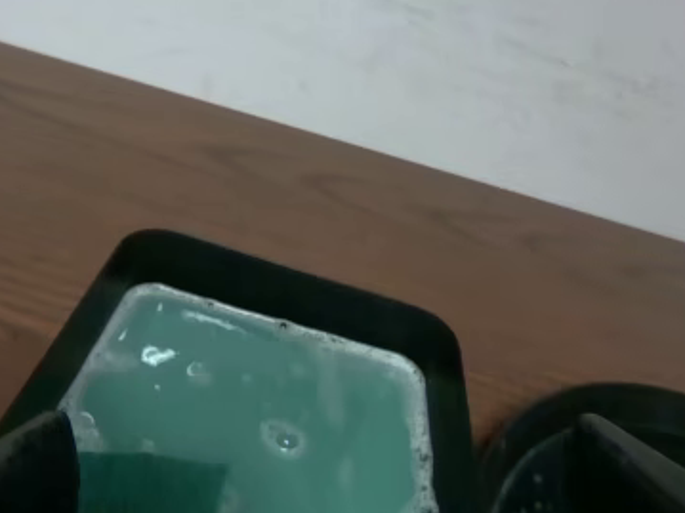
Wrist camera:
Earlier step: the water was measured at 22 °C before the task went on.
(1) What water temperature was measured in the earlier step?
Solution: 22 °C
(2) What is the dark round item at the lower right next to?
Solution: It is next to the dark container of cloudy, soapy-looking liquid.
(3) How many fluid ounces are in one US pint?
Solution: There are 16 US fluid ounces in one US pint.
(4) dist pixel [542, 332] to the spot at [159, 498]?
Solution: Best guess: 12.4 inches.
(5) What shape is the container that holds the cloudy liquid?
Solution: It is roughly rectangular with rounded corners.
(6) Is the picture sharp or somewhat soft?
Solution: The picture is somewhat soft and blurry, without much fine detail.
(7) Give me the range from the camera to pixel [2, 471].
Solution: About 2.9 inches.
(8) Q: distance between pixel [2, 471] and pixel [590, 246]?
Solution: Roughly 23.8 inches.
